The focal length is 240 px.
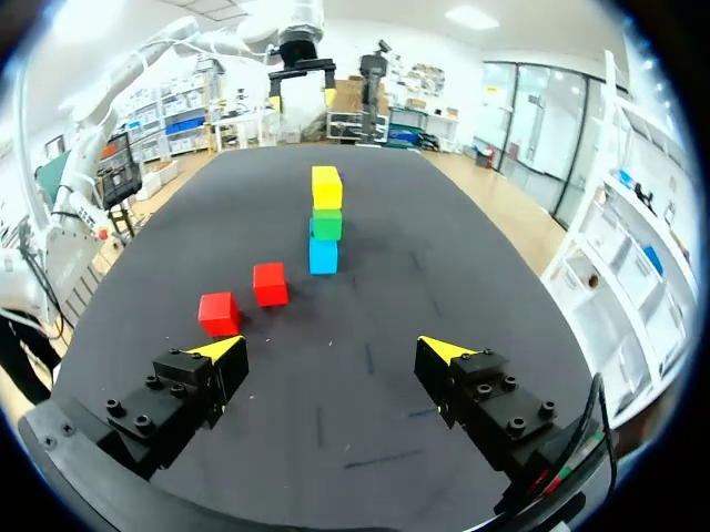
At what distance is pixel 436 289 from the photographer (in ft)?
0.83

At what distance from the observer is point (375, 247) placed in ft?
1.00

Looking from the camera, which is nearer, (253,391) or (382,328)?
(253,391)

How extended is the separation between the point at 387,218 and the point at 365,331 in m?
0.21

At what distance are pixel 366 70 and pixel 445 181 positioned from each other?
7.160 feet

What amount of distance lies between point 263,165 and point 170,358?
0.57 metres

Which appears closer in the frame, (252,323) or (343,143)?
(252,323)

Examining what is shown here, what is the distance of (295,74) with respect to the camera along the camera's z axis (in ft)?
1.16

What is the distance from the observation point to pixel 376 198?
0.42 m

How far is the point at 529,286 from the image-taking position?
25.6 centimetres

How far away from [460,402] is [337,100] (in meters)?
4.04

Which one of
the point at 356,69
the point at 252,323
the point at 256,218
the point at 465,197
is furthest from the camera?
the point at 356,69

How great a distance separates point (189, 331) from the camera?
0.19 meters

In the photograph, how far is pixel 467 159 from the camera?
378.8 cm

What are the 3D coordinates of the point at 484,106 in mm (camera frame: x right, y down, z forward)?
(2934, -3096, 3360)

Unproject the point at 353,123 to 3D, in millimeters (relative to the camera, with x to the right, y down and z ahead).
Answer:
(205, -2129, 3262)

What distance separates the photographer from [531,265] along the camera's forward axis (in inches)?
58.14

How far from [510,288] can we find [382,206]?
0.25m

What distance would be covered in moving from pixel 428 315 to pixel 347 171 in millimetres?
402

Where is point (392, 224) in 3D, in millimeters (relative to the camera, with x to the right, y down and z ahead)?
(79, -52, 351)

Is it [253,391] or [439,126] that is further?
[439,126]

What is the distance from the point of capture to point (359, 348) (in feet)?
0.64

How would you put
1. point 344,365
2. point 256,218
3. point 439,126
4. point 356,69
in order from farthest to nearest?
point 439,126 → point 356,69 → point 256,218 → point 344,365
